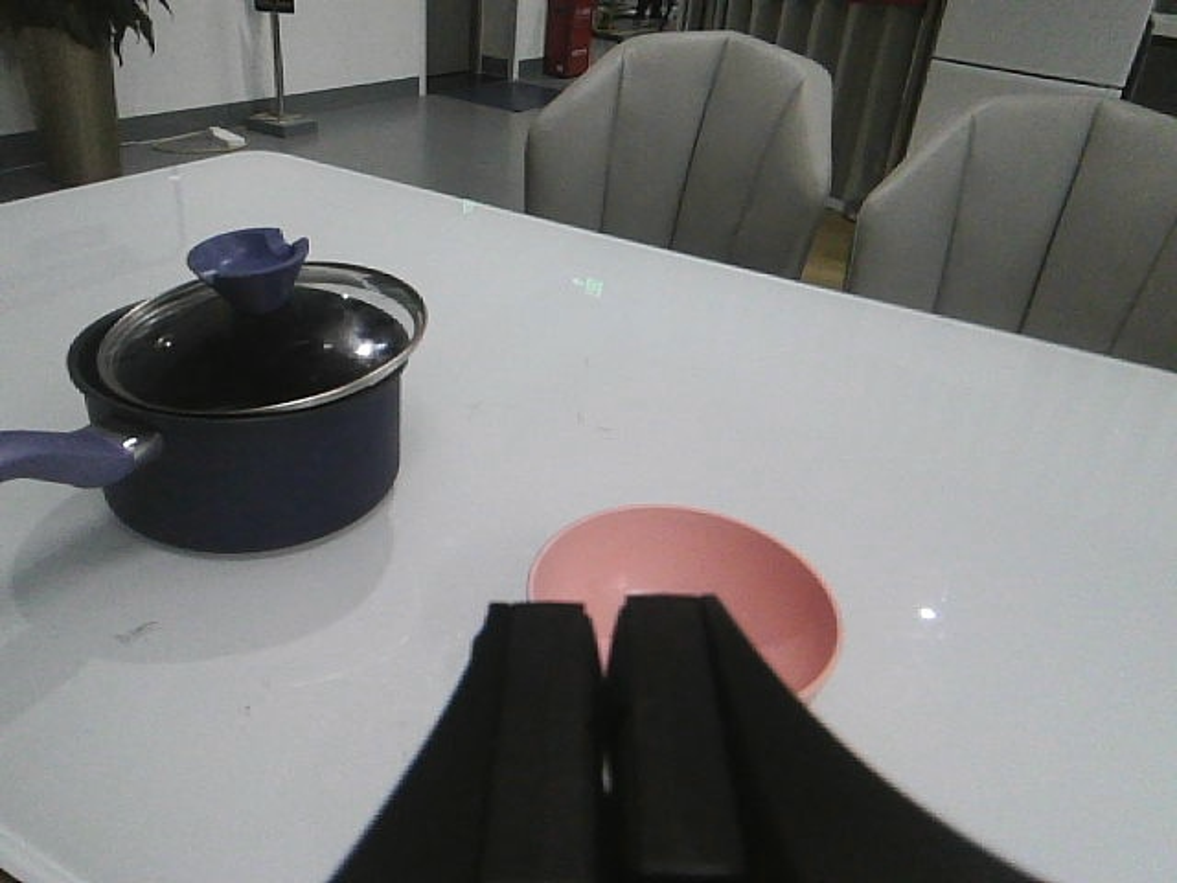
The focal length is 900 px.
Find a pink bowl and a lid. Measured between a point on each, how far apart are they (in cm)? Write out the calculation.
Pink bowl: pixel (631, 550), depth ≈ 44.5 cm
Lid: pixel (239, 341), depth ≈ 47.5 cm
Gap across the image ≈ 22.9 cm
Depth gap = 47.5 - 44.5 = 3.0 cm
Straight-line distance = √(gap across the image² + depth gap²) = √(22.9² + 3.0²) = 23.1 cm
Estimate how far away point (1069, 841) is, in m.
0.37
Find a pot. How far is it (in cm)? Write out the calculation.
Position in the image: (239, 433)
Edge pixels: (164, 541), (273, 264)
Apparent size = √((273 - 164)² + (541 - 264)²) = 298 px
Physical size ≈ 15.2 cm
Depth = focal length · physical size / apparent size = 900 · 15.2 / 298 = 45.9 cm
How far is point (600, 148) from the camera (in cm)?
143.4
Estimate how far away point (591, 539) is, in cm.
43.1
